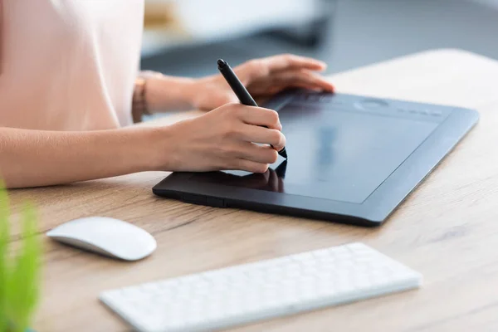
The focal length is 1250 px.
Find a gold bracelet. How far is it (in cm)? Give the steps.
Pixel: (139, 100)
Edge pixels: (137, 122), (141, 77)
Apparent size = √((141 - 137)² + (122 - 77)²) = 45 px
Real size ≈ 6.2 cm
Distance = focal length · real size / apparent size = 1250 · 6.2 / 45 = 172.2 cm
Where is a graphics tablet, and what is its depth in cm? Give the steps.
Pixel: (337, 158)
Edge pixels: (155, 192), (476, 120)
Apparent size = √((476 - 155)² + (192 - 120)²) = 329 px
Real size ≈ 35.6 cm
Distance = focal length · real size / apparent size = 1250 · 35.6 / 329 = 135.3 cm
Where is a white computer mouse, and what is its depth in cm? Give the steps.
Pixel: (106, 237)
Edge pixels: (49, 231), (156, 246)
Apparent size = √((156 - 49)² + (246 - 231)²) = 108 px
Real size ≈ 10.2 cm
Distance = focal length · real size / apparent size = 1250 · 10.2 / 108 = 118.1 cm
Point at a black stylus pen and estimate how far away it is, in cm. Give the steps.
Pixel: (240, 90)
Edge pixels: (218, 60), (286, 158)
Apparent size = √((286 - 218)² + (158 - 60)²) = 119 px
Real size ≈ 12.6 cm
Distance = focal length · real size / apparent size = 1250 · 12.6 / 119 = 132.4 cm
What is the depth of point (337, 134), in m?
1.428
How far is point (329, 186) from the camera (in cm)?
129.1
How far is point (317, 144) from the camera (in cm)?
139.9
